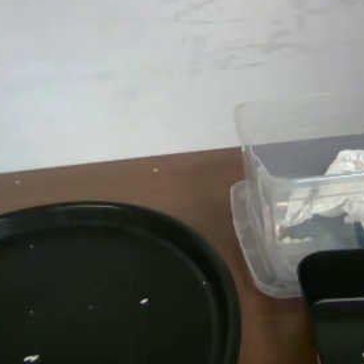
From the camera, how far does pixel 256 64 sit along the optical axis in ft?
1.884

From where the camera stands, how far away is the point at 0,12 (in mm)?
545

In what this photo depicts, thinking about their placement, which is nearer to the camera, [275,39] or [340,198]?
[340,198]

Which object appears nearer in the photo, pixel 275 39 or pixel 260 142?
pixel 260 142

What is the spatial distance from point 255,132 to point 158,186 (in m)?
0.148

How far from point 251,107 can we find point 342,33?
0.677 feet

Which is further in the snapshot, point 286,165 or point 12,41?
point 12,41

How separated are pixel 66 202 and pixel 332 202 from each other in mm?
300

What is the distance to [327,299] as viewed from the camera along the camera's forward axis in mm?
328

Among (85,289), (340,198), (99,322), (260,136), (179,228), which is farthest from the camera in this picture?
(260,136)

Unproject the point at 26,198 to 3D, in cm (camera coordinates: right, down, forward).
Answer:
(-20.5, 2.2, 55.8)

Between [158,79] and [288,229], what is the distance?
334 millimetres

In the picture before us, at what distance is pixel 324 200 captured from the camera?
0.307 m

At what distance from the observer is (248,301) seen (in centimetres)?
34.5

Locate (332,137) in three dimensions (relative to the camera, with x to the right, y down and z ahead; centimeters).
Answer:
(16.7, -4.8, 48.2)

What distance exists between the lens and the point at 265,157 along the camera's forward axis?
18.81 inches

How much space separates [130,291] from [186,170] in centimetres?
24.2

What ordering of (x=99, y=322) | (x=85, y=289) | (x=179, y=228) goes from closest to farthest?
1. (x=99, y=322)
2. (x=85, y=289)
3. (x=179, y=228)

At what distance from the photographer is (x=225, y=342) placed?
0.974 ft

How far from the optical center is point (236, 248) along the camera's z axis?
0.410 meters

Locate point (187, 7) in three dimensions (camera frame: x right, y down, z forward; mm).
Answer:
(7, -218, 544)

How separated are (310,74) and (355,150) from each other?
0.166 meters

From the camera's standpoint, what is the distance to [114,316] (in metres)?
0.340
